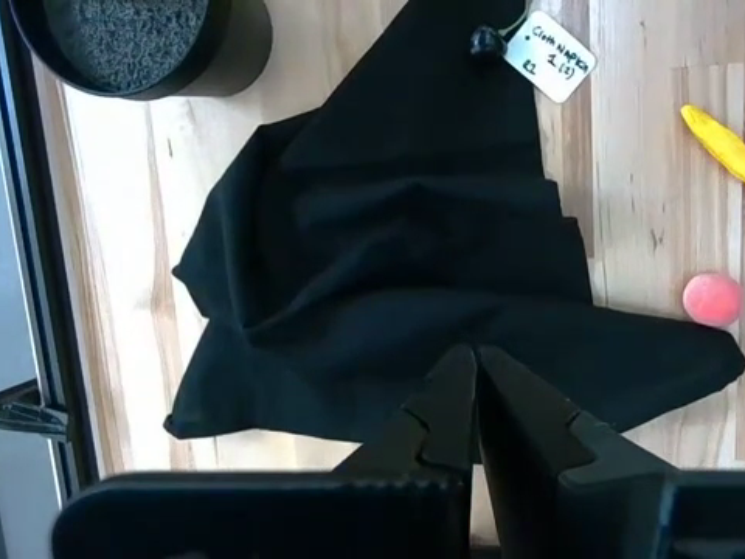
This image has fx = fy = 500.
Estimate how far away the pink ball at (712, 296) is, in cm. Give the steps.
True size ≈ 3.1 cm
Opposite edges: (712, 274), (712, 325)
Size in the image = 325 - 274 = 51 px
Distance = focal length × true size / size in the image = 500 × 3.1 / 51 = 30.4 cm
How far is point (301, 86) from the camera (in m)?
0.346
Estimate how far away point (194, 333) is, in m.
0.388
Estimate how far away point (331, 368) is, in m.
0.329
